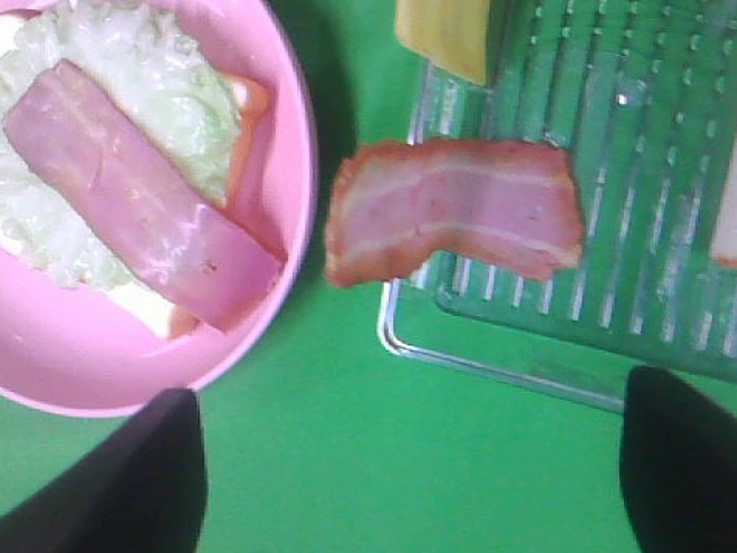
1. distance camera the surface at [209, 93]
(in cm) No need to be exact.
Roughly 29 centimeters.
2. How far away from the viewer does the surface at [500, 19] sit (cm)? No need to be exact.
Roughly 28 centimeters.
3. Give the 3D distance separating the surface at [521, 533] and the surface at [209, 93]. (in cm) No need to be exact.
Roughly 21 centimeters.
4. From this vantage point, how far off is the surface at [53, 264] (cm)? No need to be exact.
Roughly 32 centimeters.
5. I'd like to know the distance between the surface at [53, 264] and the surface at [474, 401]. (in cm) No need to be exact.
Roughly 18 centimeters.
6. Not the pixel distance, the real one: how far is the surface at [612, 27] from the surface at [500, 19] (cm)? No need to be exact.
Roughly 4 centimeters.
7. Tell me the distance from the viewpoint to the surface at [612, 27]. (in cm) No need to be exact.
Roughly 27 centimeters.
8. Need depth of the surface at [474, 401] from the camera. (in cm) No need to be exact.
Roughly 30 centimeters.
